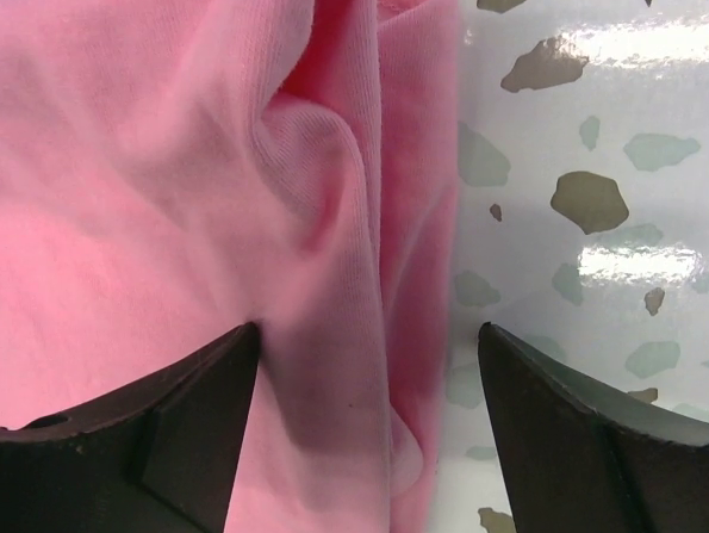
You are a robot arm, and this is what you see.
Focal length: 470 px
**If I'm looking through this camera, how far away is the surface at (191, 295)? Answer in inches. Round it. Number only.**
6

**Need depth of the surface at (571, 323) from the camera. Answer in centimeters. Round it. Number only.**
14

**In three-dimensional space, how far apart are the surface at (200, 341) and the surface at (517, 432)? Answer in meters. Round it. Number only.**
0.11

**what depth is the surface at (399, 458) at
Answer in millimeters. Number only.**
159

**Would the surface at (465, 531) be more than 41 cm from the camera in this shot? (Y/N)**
N

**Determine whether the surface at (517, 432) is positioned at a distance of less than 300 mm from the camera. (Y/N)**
Y

